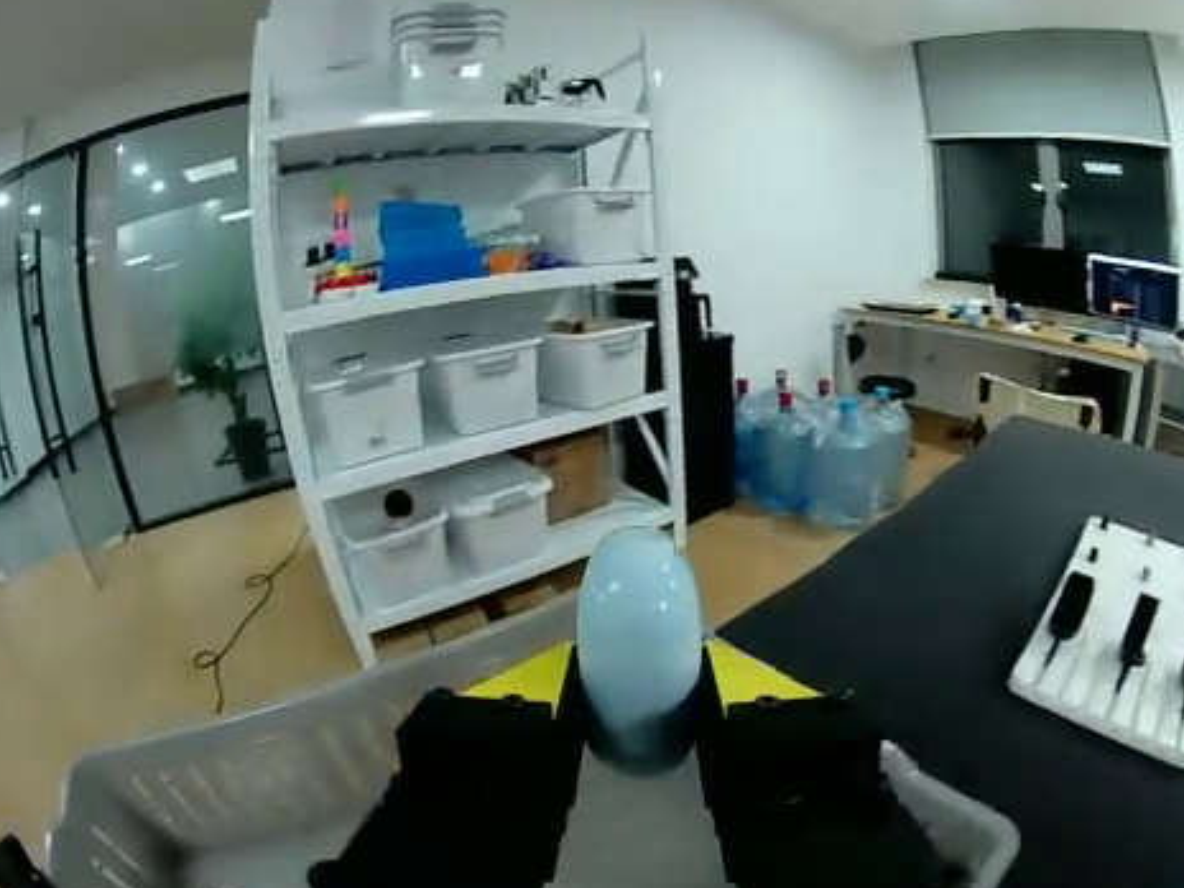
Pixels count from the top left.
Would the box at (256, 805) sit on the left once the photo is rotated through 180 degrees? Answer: No
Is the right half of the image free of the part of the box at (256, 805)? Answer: Yes
